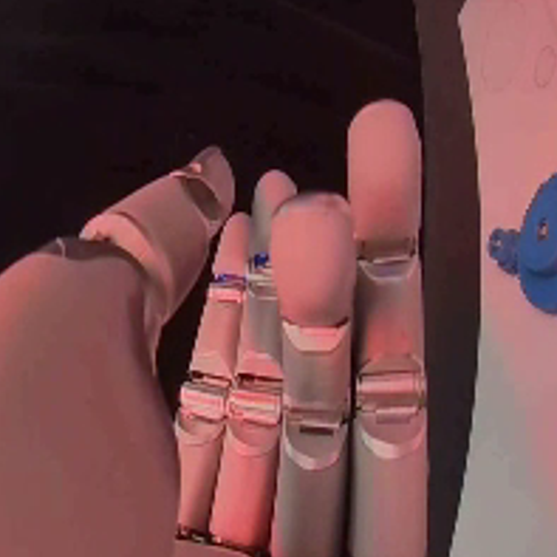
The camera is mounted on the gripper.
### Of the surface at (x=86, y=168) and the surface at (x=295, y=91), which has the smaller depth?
the surface at (x=86, y=168)

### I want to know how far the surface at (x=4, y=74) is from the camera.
698mm

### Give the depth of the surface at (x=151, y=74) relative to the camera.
744mm

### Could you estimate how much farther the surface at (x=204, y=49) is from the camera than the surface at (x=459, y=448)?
519mm

